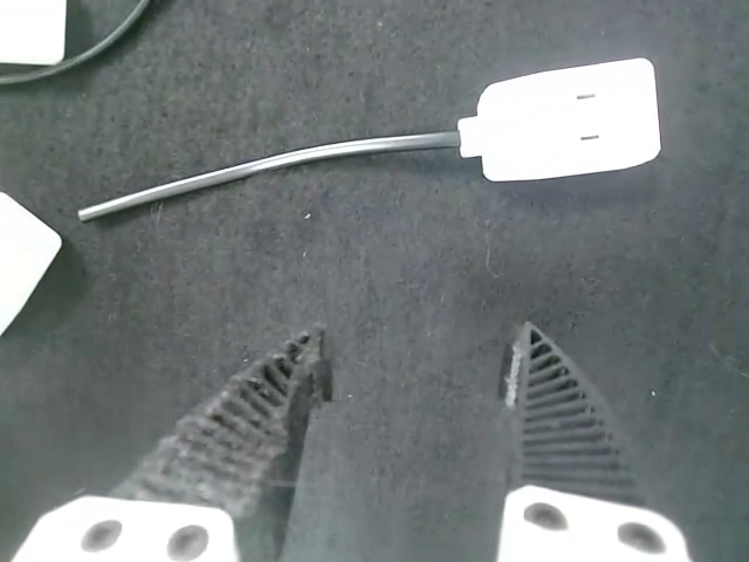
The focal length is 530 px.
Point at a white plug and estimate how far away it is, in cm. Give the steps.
Pixel: (583, 120)
Opposite edges: (551, 72), (566, 175)
Size in the image = sqrt((566 - 551)^2 + (175 - 72)^2) = 104 px
Real size: about 3.1 cm
Depth = focal length * real size / size in the image = 530 * 3.1 / 104 = 15.8 cm
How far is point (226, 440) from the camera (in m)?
0.092
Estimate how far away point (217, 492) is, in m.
0.082
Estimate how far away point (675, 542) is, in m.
0.073
